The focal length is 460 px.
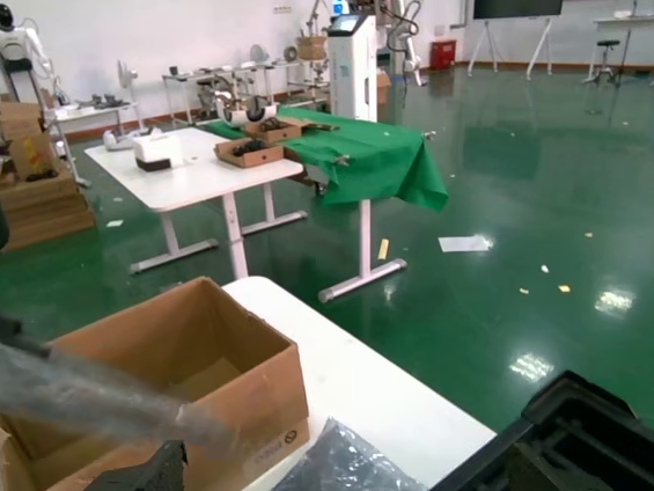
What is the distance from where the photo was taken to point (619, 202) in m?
2.997

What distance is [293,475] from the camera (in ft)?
1.797

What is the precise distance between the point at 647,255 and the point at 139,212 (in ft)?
10.584

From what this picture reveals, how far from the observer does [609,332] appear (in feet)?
5.964

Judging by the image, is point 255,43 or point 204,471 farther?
point 255,43

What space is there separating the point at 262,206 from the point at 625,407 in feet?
9.980

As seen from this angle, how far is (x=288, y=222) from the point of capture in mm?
3051

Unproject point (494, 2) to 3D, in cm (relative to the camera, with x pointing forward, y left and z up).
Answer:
(724.9, -264.6, 382.7)

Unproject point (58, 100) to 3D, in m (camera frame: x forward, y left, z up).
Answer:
(4.642, 2.776, 1.502)

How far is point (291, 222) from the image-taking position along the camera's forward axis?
3.053m

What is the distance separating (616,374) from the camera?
161.2cm

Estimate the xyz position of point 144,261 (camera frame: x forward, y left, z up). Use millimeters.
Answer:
(2633, 1072, -92)

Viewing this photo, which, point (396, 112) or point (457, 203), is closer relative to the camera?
point (457, 203)

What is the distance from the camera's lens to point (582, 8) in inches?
267.96

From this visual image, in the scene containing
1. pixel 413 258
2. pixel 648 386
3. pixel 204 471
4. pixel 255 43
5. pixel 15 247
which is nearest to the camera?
pixel 204 471

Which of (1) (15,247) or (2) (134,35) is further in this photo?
(2) (134,35)

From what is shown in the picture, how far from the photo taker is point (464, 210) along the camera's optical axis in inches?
119.44

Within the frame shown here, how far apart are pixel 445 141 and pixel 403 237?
2.253 meters

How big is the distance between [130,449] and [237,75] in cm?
624.1

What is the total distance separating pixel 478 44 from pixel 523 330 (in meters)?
7.535

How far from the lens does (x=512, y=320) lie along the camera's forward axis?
6.336 feet

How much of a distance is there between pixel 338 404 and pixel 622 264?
2.193 m

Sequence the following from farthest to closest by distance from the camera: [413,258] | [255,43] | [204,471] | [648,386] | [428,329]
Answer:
1. [255,43]
2. [413,258]
3. [428,329]
4. [648,386]
5. [204,471]
